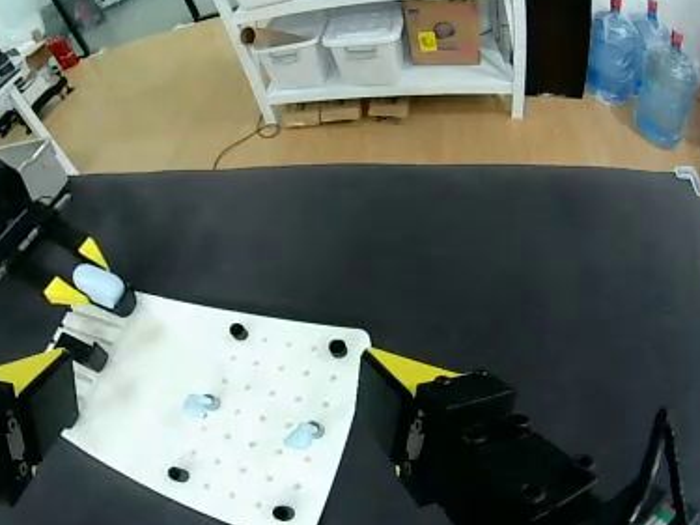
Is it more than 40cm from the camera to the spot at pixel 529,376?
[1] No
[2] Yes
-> 1
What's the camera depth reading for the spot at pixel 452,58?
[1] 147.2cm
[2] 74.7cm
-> 1
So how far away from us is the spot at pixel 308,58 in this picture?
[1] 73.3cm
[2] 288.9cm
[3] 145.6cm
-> 3
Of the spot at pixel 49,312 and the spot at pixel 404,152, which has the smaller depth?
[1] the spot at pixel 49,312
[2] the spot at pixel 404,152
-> 1
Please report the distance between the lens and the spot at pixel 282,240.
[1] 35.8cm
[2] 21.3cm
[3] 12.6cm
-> 1
